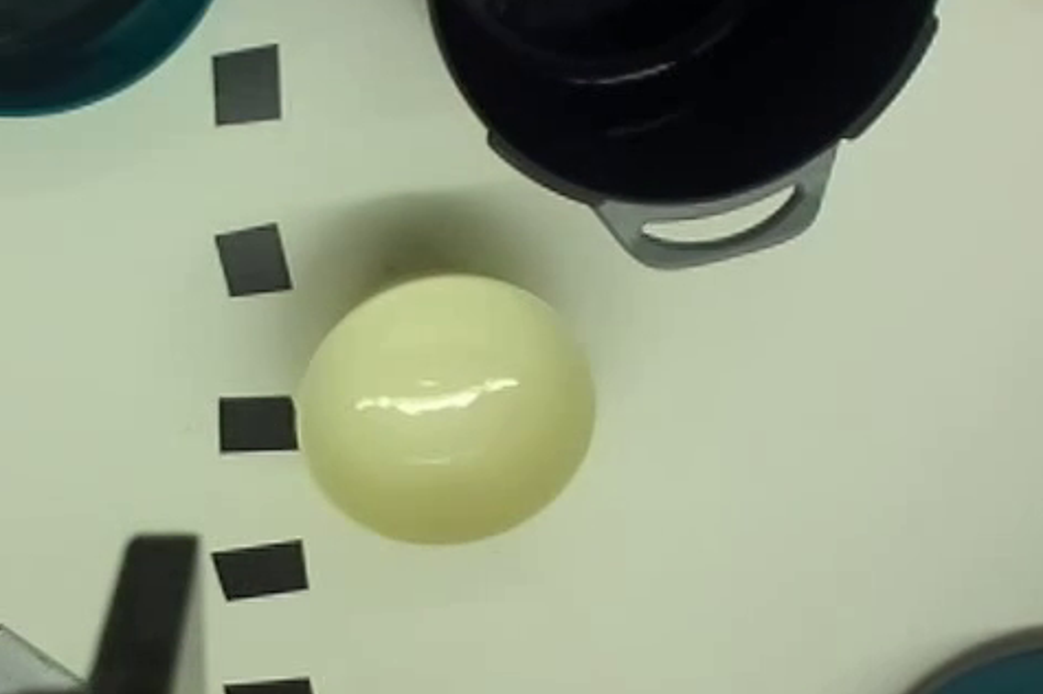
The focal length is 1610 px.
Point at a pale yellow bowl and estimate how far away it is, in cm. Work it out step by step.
Location: (451, 374)
Endpoints: (297, 410), (593, 410)
Size in the image = 593 - 297 = 296 px
Real size ≈ 8.2 cm
Depth = focal length · real size / size in the image = 1610 · 8.2 / 296 = 44.6 cm
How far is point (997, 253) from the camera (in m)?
0.46
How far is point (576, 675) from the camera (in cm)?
51.9
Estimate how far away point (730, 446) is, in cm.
48.5
